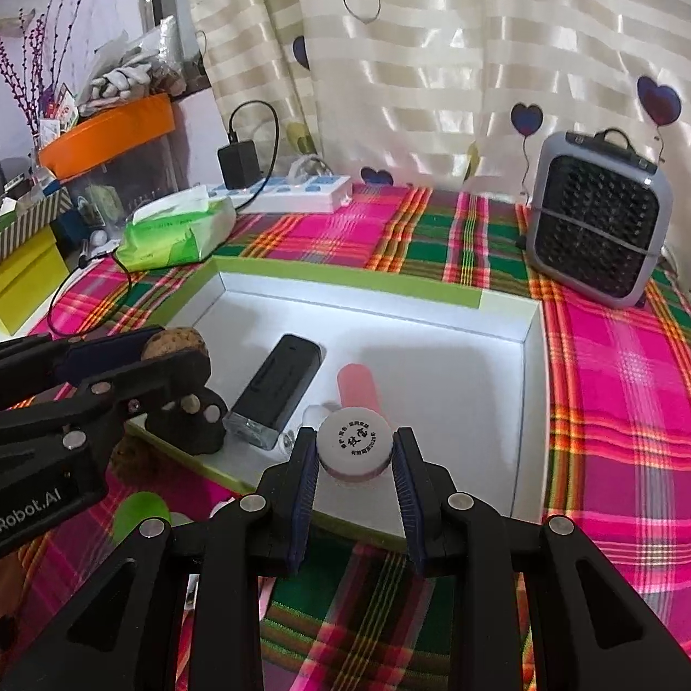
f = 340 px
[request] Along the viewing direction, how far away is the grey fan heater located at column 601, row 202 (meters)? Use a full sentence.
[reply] The distance from the camera to the grey fan heater located at column 601, row 202 is 0.181m.
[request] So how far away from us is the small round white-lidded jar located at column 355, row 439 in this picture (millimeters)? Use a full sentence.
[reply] In this image, the depth of the small round white-lidded jar located at column 355, row 439 is roughly 112mm.
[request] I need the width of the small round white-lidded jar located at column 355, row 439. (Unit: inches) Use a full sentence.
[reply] A gripper closing on the small round white-lidded jar located at column 355, row 439 needs an opening of about 1.0in.
